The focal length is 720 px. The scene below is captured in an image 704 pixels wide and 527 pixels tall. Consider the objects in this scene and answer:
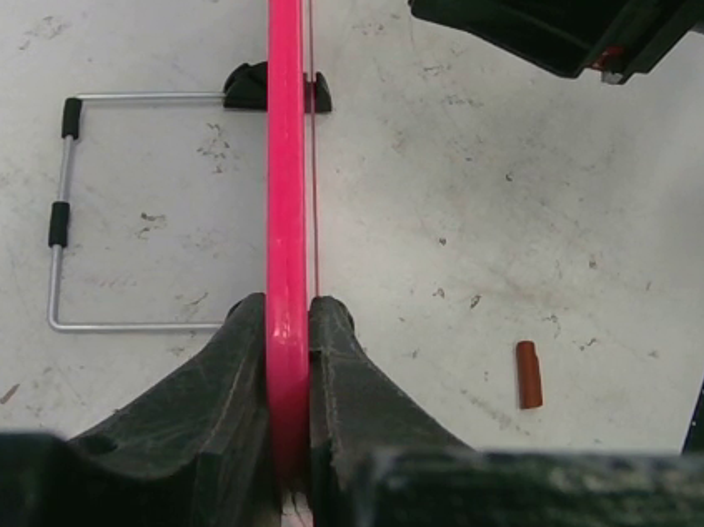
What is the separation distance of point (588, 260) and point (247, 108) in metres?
0.252

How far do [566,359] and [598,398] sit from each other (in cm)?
2.9

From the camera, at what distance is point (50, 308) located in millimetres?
388

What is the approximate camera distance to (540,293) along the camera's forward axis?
474 millimetres

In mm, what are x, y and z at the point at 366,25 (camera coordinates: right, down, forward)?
(11, -178, 532)

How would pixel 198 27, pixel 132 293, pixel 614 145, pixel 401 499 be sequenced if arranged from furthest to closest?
1. pixel 614 145
2. pixel 198 27
3. pixel 132 293
4. pixel 401 499

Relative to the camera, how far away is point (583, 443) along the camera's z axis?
438 mm

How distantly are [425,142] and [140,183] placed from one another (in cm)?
19.5

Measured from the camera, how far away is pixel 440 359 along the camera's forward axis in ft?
1.435

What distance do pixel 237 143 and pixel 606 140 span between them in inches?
10.94

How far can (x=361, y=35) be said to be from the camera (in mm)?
527

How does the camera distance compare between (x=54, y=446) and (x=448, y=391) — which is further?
(x=448, y=391)

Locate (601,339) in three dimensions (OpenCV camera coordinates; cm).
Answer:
(16.0, 4.9, 47.2)

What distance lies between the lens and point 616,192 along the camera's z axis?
1.726 feet

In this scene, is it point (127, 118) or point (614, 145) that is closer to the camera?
point (127, 118)

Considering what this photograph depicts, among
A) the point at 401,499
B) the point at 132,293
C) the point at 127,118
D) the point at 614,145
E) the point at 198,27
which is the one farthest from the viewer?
the point at 614,145

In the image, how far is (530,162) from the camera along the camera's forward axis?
1.699ft

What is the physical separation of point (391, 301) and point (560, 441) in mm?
128

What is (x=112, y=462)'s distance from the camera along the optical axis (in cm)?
6.6

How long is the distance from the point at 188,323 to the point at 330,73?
210mm

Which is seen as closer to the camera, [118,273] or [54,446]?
[54,446]

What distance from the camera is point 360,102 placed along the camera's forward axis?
0.502 metres

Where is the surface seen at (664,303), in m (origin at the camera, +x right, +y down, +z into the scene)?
(0.211, 0.026, 0.496)
